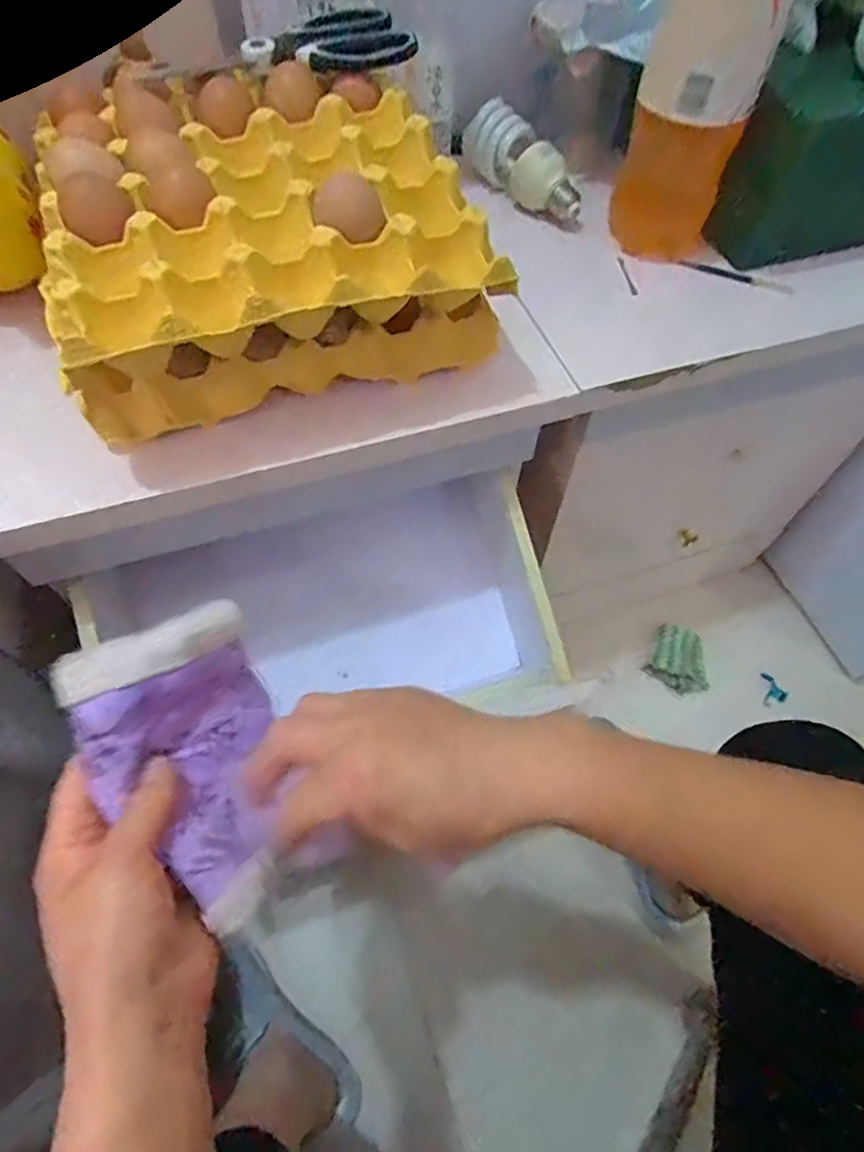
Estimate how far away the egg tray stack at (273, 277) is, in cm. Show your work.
Edge pixels: (40, 280), (515, 277)
True span: about 33.6 cm
Apparent span = sqrt((515 - 40)^2 + (280 - 277)^2) = 475 px
Focal length: about 600 px
Distance from the camera = focal length * true span / apparent span = 600 * 33.6 / 475 = 42.4 cm
